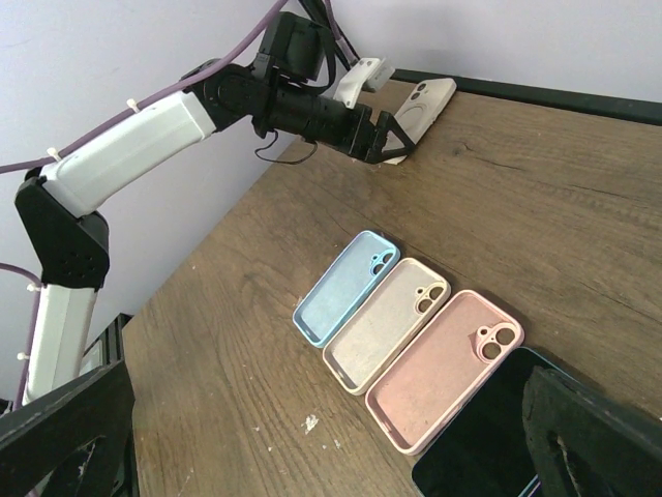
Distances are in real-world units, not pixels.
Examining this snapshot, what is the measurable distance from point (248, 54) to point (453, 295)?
61.7 cm

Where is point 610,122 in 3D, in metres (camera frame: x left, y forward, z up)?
(-0.287, 0.407, 0.128)

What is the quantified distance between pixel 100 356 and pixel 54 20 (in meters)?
0.60

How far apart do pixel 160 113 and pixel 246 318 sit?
0.991 feet

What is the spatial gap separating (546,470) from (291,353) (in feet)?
1.42

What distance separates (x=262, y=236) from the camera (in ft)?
2.25

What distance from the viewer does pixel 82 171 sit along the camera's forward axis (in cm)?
41.7

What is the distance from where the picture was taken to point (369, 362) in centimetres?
41.9

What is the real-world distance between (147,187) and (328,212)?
0.40 meters

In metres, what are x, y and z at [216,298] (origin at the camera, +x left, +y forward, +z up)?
(0.186, 0.667, -0.083)

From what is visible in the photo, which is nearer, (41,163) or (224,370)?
(41,163)

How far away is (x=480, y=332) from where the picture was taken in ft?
1.20

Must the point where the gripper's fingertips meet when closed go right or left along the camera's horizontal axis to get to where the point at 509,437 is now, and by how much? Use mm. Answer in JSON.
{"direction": "right", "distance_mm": 136}

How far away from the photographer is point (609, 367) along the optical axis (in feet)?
0.97

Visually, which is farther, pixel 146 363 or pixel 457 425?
pixel 146 363

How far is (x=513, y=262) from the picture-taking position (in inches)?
15.29

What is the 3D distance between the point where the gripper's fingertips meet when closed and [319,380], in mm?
373

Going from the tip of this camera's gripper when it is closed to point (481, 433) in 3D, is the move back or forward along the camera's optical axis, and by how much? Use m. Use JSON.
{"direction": "forward", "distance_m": 0.222}

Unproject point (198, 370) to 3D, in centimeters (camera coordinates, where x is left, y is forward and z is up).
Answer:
(19.3, 59.3, -17.9)

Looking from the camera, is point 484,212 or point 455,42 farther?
point 455,42

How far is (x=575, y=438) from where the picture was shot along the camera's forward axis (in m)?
0.07

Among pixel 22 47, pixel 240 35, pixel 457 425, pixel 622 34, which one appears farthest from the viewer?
pixel 240 35

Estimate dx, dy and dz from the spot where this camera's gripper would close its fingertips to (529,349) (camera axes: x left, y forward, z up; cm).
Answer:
(-16.3, 23.4, -4.8)

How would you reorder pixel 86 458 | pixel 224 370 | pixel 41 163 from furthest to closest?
pixel 224 370 > pixel 41 163 > pixel 86 458

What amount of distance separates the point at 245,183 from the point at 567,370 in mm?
713

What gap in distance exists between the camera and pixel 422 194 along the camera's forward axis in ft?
1.69

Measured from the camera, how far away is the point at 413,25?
60.9 centimetres
